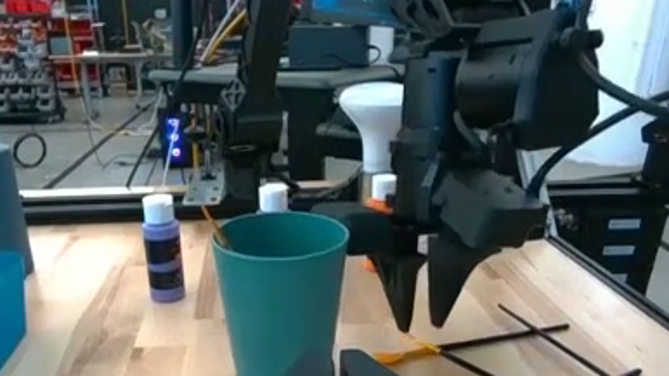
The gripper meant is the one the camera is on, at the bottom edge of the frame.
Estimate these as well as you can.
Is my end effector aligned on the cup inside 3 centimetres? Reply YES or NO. NO
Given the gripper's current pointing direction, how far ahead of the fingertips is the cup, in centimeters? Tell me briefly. Estimated 20 centimetres.
